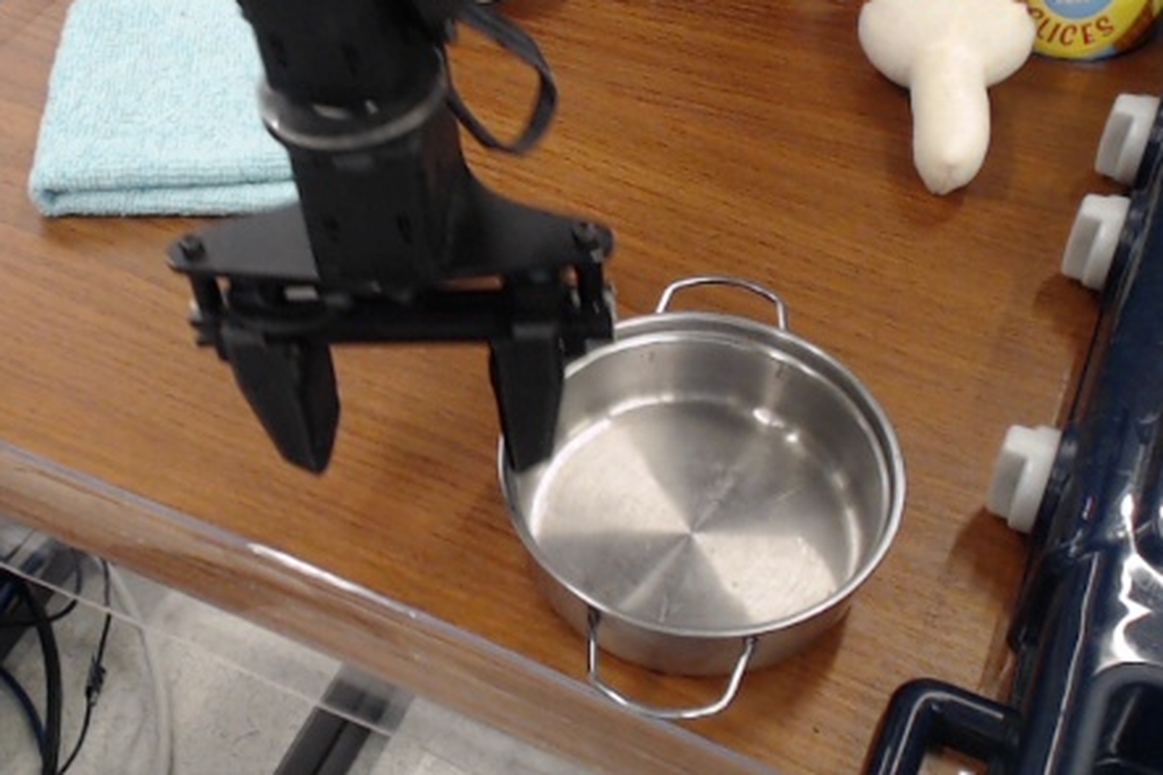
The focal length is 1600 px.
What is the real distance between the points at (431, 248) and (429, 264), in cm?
0.5
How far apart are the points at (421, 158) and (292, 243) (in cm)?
4.9
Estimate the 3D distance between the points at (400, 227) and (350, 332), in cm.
4.3
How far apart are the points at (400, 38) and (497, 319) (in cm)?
8.0
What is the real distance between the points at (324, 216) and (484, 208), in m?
0.041
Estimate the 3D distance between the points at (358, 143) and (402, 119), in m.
0.010
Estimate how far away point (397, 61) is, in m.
0.319
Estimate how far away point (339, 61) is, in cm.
31.4
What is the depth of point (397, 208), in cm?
34.1
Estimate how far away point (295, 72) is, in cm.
32.1
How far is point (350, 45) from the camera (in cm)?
31.1
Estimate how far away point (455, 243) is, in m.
0.360
